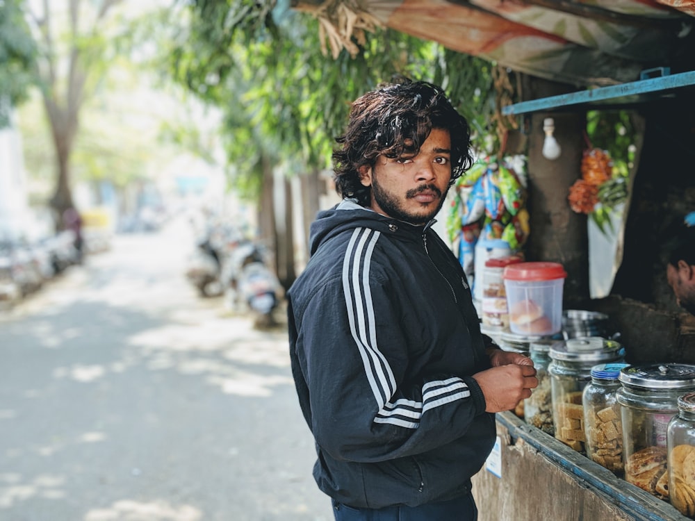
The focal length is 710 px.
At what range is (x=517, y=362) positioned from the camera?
217 centimetres

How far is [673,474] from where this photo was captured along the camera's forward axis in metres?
1.97

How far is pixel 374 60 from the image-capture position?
3.98 meters

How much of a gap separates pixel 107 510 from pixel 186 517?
1.73 feet

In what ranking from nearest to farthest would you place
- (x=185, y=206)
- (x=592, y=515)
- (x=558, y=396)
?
1. (x=592, y=515)
2. (x=558, y=396)
3. (x=185, y=206)

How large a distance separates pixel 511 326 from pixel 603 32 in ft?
4.03

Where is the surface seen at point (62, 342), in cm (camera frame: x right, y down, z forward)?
(-386, 112, 960)

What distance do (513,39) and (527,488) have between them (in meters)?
1.76

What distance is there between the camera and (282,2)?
2.95m

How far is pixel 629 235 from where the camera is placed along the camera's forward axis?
11.3 feet

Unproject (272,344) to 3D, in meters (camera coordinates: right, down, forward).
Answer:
(-0.93, 1.05, 8.84)

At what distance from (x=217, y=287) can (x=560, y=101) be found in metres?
11.1

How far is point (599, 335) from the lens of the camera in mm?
3066

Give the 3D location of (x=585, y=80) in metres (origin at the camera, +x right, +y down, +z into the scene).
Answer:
(1.01, -0.76, 3.00)

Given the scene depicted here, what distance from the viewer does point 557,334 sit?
9.70 ft

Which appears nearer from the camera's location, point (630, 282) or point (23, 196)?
point (630, 282)

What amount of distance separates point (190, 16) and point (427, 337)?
621cm

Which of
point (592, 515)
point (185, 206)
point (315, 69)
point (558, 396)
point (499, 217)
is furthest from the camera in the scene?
point (185, 206)

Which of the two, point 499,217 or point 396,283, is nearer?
point 396,283

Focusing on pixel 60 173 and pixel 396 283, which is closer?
pixel 396 283

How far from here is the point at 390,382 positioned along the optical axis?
173 cm

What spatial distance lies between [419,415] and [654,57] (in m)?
1.98

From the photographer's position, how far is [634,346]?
9.80 ft
